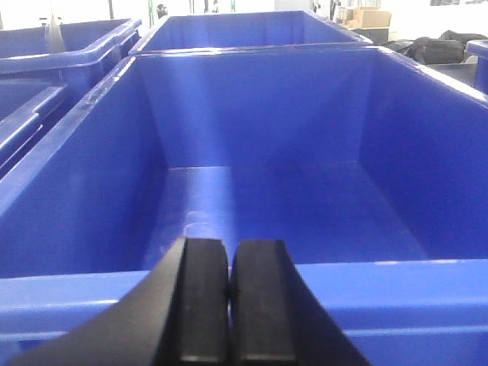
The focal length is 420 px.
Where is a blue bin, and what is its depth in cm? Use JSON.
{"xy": [280, 27], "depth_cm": 93.2}
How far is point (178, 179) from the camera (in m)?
0.585
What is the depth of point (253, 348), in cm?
7.4
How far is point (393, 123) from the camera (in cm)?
49.7
